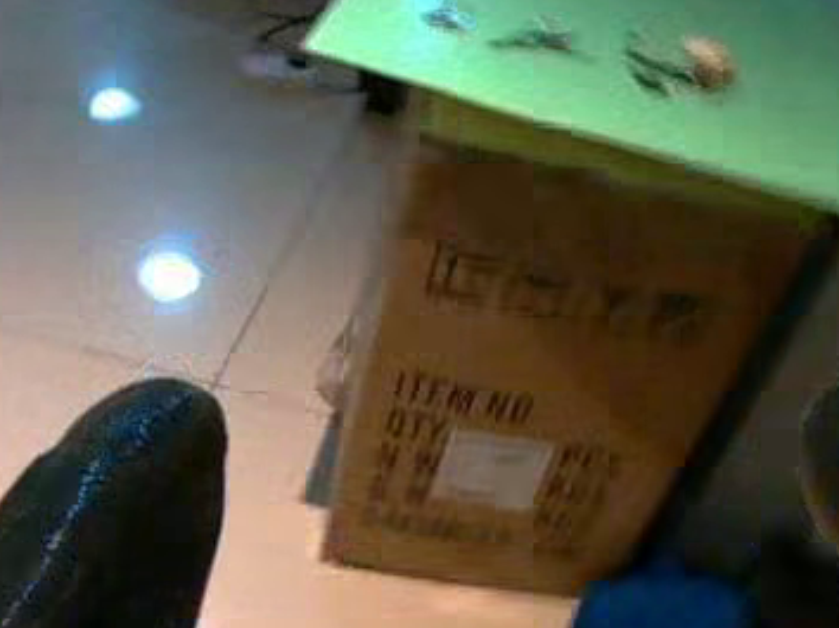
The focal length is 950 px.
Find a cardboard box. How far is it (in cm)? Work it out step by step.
Pixel: (560, 323)
Opposite edges: (358, 347), (716, 402)
Apparent size = √((716 - 358)² + (402 - 347)²) = 362 px
Real size ≈ 31.9 cm
Distance from the camera = focal length × real size / apparent size = 950 × 31.9 / 362 = 83.7 cm
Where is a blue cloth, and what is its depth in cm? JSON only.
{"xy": [664, 626], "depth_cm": 93.6}
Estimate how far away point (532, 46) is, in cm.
72.9
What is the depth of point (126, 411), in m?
0.087
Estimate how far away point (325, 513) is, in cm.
102.9
